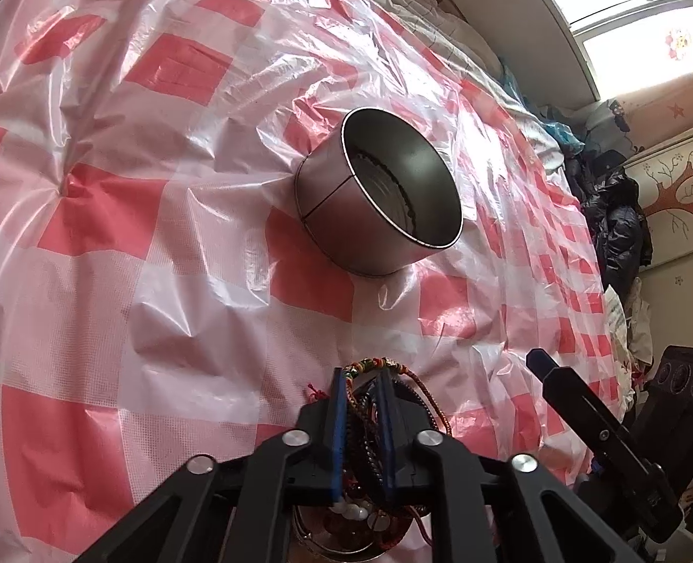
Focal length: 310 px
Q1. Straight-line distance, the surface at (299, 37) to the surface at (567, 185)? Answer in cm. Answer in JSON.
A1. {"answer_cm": 98.5}

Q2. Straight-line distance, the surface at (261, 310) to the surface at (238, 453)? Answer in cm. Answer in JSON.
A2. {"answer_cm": 6.0}

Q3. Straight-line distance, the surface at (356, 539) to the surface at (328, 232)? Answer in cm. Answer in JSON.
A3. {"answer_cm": 15.5}

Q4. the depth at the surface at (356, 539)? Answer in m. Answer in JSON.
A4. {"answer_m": 0.102}

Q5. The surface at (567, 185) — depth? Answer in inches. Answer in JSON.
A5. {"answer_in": 32.0}

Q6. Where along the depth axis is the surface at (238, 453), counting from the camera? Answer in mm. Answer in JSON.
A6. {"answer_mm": 99}

